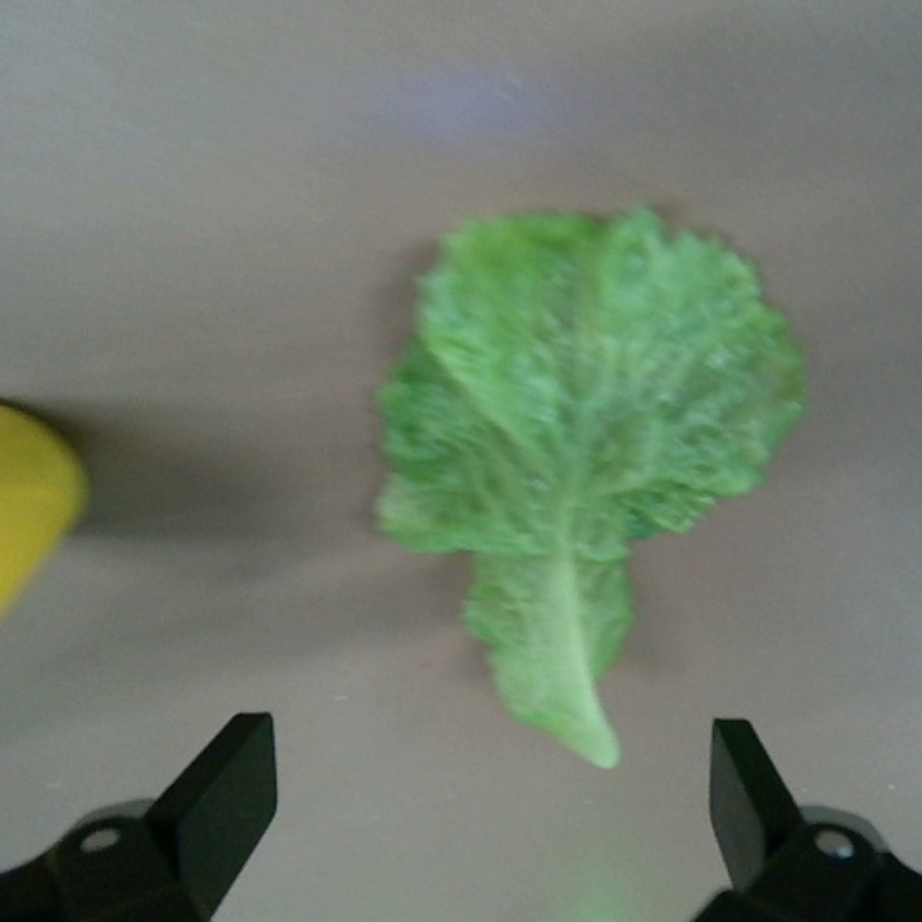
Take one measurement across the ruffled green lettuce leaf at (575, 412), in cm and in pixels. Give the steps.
True size: about 13.1 cm
Edge pixels: (466, 621), (669, 233)
Size in the image = sqrt((669 - 466)^2 + (621 - 233)^2) = 438 px
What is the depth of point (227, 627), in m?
0.253
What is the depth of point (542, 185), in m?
0.188
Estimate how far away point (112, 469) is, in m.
0.218
